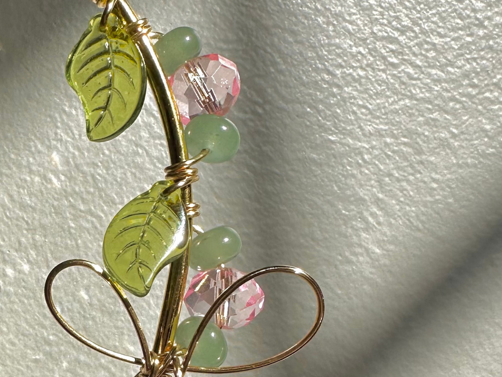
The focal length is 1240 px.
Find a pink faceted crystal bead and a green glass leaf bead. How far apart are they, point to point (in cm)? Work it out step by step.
Pink faceted crystal bead: pixel (231, 306), depth ≈ 14.4 cm
Green glass leaf bead: pixel (107, 78), depth ≈ 13.3 cm
Difference across the image ≈ 2.8 cm
Depth difference = 14.4 − 13.3 = 1.1 cm
Straight-line distance = √(difference across the image² + depth difference²) = √(2.8² + 1.1²) = 3.0 cm
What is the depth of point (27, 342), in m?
0.16
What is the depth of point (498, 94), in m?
0.17
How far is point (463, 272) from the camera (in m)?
0.17
